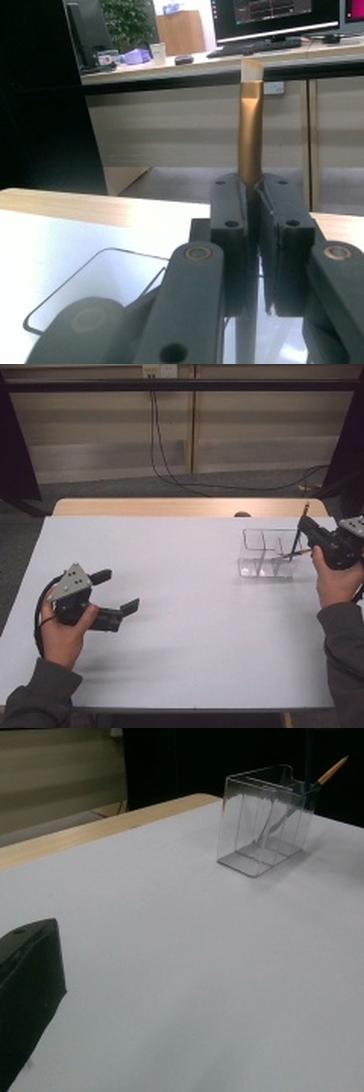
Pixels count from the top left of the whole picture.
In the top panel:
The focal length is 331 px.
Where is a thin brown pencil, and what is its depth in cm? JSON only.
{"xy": [249, 137], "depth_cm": 10.2}
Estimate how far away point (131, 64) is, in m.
1.96
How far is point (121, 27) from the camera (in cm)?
470.1
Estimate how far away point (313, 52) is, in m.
1.22
